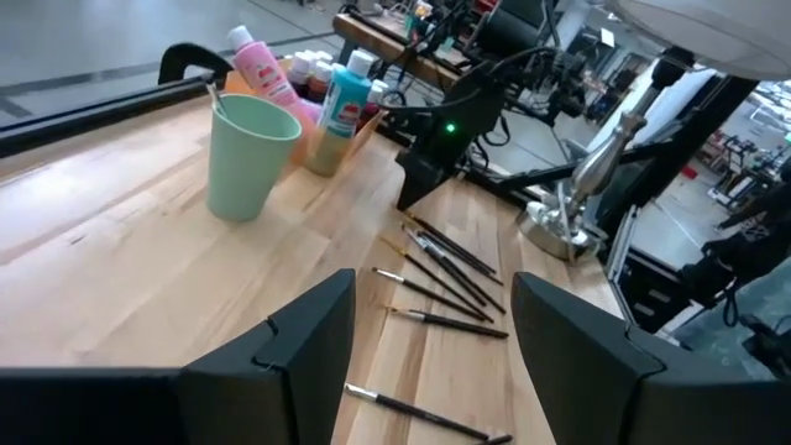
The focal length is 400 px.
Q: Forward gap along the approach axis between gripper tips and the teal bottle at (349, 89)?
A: approx. 42.5 cm
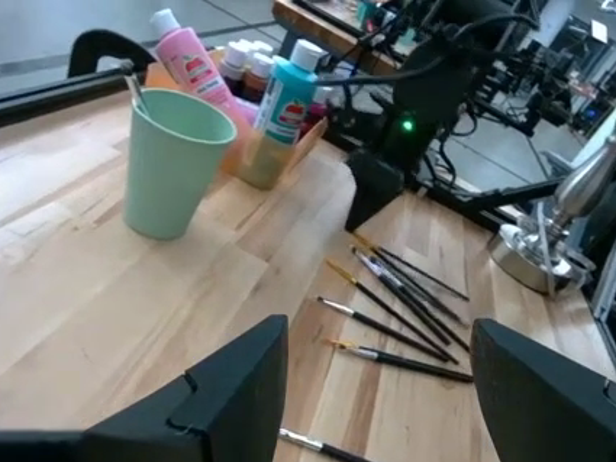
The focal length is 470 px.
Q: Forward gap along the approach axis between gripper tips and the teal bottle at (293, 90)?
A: approx. 42.6 cm
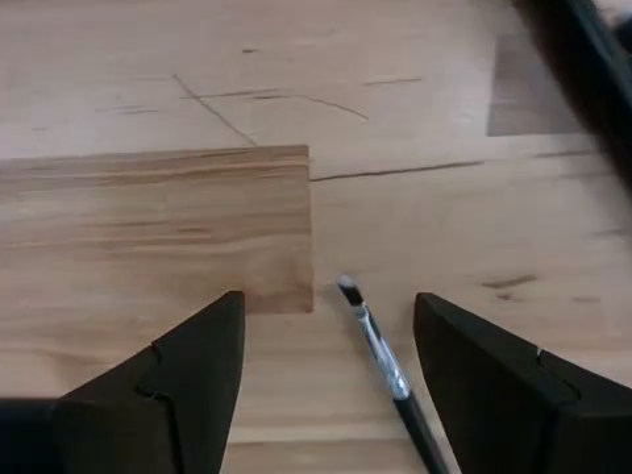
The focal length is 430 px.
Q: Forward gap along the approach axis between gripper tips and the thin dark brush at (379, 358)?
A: approx. 1.3 cm
